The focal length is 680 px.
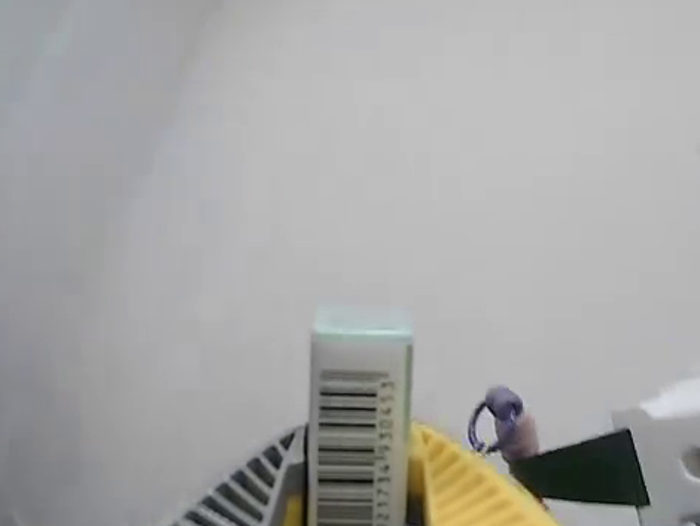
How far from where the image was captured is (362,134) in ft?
3.790

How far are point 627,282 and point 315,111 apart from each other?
2.257ft

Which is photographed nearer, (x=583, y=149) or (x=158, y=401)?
(x=583, y=149)

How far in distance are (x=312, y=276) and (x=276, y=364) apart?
0.156 metres

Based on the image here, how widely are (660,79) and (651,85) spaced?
0.48 inches

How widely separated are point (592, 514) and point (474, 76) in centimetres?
64.5

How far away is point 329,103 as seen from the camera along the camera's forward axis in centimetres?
123.9

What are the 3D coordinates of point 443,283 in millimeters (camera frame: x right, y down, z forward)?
(132, 30, 952)

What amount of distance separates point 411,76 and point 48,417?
1065 mm

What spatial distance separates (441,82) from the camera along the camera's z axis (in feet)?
3.542

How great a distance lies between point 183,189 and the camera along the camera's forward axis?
144.5 centimetres

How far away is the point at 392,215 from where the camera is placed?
3.456ft

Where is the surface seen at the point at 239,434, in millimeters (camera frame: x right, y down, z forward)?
(-182, 281, 1120)

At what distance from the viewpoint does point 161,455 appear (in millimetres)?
1229

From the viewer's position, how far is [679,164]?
792 mm

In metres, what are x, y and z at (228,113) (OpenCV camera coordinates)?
(-0.255, -0.314, 1.438)

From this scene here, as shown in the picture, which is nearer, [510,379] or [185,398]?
[510,379]

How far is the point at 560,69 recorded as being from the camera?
3.096ft

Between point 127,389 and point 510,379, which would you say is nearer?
point 510,379

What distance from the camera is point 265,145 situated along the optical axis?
132.1 centimetres

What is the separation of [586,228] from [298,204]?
535mm
